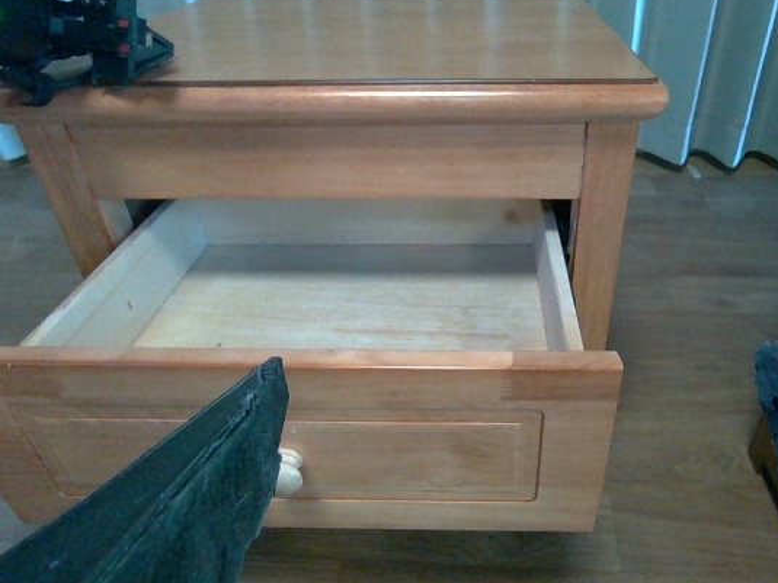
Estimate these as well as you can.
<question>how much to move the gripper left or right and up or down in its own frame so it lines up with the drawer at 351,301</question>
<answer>112 mm left, 233 mm down</answer>
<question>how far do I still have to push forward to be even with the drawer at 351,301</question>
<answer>Approximately 342 mm</answer>
